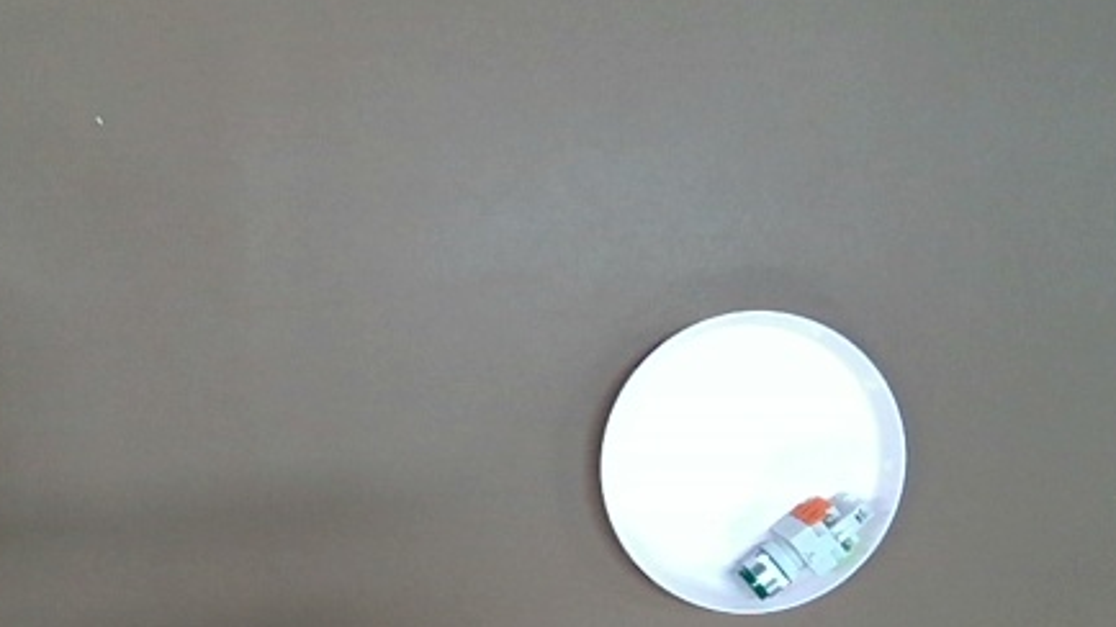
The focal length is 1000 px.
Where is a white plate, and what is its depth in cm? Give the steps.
Position in the image: (759, 412)
Edge pixels: (603, 462), (903, 462)
Size in the image = 903 - 603 = 300 px
True size ~ 18.3 cm
Depth = focal length * true size / size in the image = 1000 * 18.3 / 300 = 61.0 cm
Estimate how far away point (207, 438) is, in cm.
61.8
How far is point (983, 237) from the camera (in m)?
0.599
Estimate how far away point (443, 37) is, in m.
0.589
